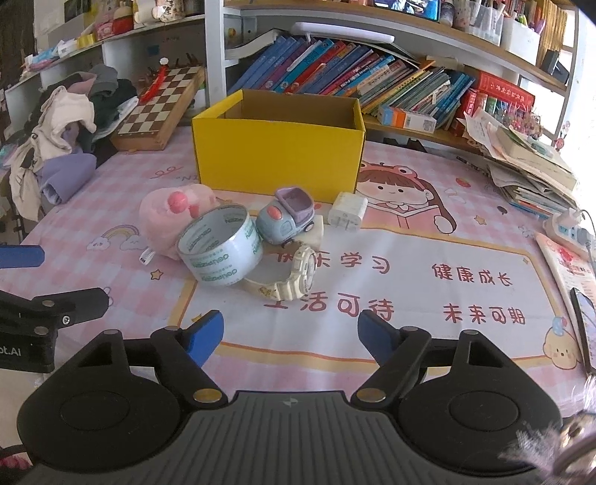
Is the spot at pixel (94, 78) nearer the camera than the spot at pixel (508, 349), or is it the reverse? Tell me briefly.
The spot at pixel (508, 349), by the look of it.
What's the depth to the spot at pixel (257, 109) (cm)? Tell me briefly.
That's 51.4 cm.
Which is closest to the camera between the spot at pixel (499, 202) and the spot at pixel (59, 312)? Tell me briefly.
The spot at pixel (59, 312) is closer to the camera.
